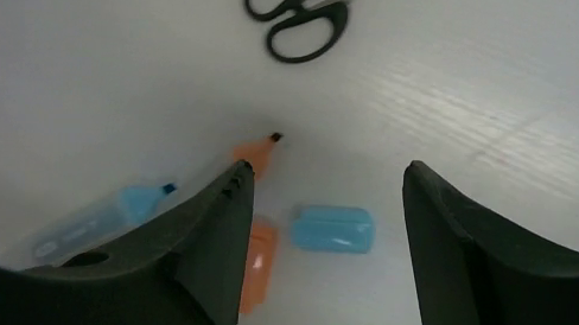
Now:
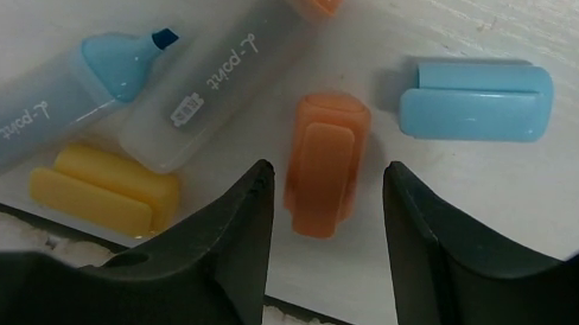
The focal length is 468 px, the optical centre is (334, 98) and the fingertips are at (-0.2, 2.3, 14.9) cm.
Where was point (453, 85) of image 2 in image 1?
[319, 218]
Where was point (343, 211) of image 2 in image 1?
[262, 296]
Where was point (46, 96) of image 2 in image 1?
[98, 216]
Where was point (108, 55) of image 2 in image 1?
[136, 195]
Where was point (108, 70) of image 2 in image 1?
[135, 204]
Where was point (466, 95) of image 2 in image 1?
[327, 223]
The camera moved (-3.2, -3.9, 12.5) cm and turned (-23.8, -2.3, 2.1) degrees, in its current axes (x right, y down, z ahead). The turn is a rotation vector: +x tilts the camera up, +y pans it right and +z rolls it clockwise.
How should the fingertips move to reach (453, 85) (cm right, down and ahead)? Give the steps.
Match in image 1: (319, 218)
Lens distortion: small
Corrected for the turn = (319, 218) rotated by (23.8, 2.3, -2.1) degrees = (339, 20)
Disparity in x = 339 − 453 = -114 px
Pixels from centre = 339 − 334 = 5 px
Depth = (focal length × move right − pixels from centre × move ahead) ÷ disparity = (468 × (-3.2) − 5 × 12.5) ÷ (-114) = (-1497.6 − 62.5) ÷ (-114) = -1560.1 ÷ (-114) = 13.7 cm
Right of the camera = (x − centre x) × depth ÷ focal length = (453 − 334) × 13.7 ÷ 468 = 3.5 cm
Down from the camera = (y − centre y) × depth ÷ focal length = (85 − 98) × 13.7 ÷ 468 = -0.4 cm
From the fingertips = (right, down, depth) − fingertips = (3.5, -0.4, 13.7) − (-0.2, 2.3, 14.9) = (3.7, -2.7, -1.2) cm
Between the fingers? no
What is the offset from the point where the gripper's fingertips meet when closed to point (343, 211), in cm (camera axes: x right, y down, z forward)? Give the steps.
Match in image 1: (262, 296)
Lens distortion: small
Corrected for the turn = (262, 296) rotated by (23.8, 2.3, -2.1) degrees = (290, 92)
Disparity in y = 92 − 211 = -119 px
Pixels from centre = 92 − 98 = -6 px
Depth = (focal length × move down − pixels from centre × move ahead) ÷ disparity = (468 × (-3.9) − (-6) × 12.5) ÷ (-119) = (-1825.2 − (-75)) ÷ (-119) = -1750.2 ÷ (-119) = 14.7 cm
Right of the camera = (x − centre x) × depth ÷ focal length = (343 − 334) × 14.7 ÷ 468 = 0.3 cm
Down from the camera = (y − centre y) × depth ÷ focal length = (211 − 98) × 14.7 ÷ 468 = 3.5 cm
From the fingertips = (right, down, depth) − fingertips = (0.3, 3.5, 14.7) − (-0.2, 2.3, 14.9) = (0.5, 1.2, -0.2) cm
Between the fingers? yes
